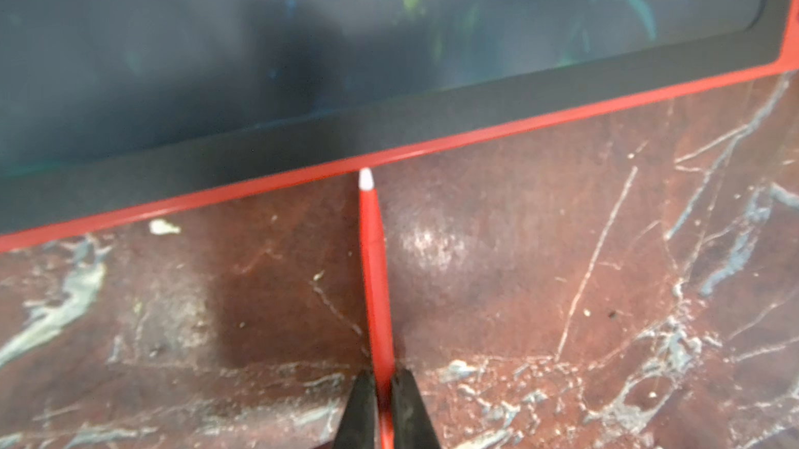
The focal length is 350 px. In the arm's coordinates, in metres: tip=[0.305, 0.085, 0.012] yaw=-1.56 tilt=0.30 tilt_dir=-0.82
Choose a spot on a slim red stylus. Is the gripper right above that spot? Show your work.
Slim red stylus: pixel (373, 270)
Going straight down, the gripper lands at: (382, 387)
Gap right in the picture ≈ -0.004 m
Gap up in the picture ≈ 0.035 m
Picture right, in the arm's axes = (cos(yaw), sin(yaw)) = (cos(-1.56), sin(-1.56)) = (0.011, -1.000)
Picture up, in the arm's axes = (-sin(yaw), cos(yaw)) = (1.000, 0.011)
Move = gap right × picture right + gap up × picture up = -0.004 × (0.011, -1.000) + 0.035 × (1.000, 0.011) = (0.035, 0.004) m
Goal = tip + move = (0.305, 0.085) + (0.035, 0.004) = (0.340, 0.089) m
Distance to move = √(0.035² + 0.004²) = 0.035 m
Lined up (within 0.02 m)? 0.035 ≥ 0.02, so no
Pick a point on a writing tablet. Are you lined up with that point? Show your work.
Writing tablet: pixel (429, 127)
Going straight down, the gripper lands at: (382, 387)
Gap right in the picture ≈ 0.009 m
Gap up in the picture ≈ 0.067 m
Picture right, in the arm's axes = (cos(yaw), sin(yaw)) = (cos(-1.56), sin(-1.56)) = (0.011, -1.000)
Picture up, in the arm's axes = (-sin(yaw), cos(yaw)) = (1.000, 0.011)
Move = gap right × picture right + gap up × picture up = 0.009 × (0.011, -1.000) + 0.067 × (1.000, 0.011) = (0.067, -0.008) m
Goal = tip + move = (0.305, 0.085) + (0.067, -0.008) = (0.372, 0.077) m
Distance to move = √(0.067² + (-0.008)²) = 0.067 m
Lined up (within 0.02 m)? 0.067 ≥ 0.02, so no
